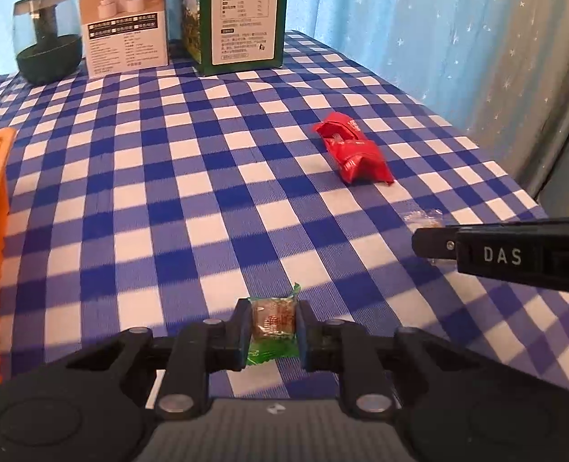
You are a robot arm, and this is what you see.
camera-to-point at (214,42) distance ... 40 cm
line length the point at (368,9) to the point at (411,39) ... 14 cm
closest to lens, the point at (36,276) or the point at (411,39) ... The point at (36,276)
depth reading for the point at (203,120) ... 35 cm
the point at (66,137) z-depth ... 31 cm
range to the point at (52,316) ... 18 cm
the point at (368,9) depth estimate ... 68 cm
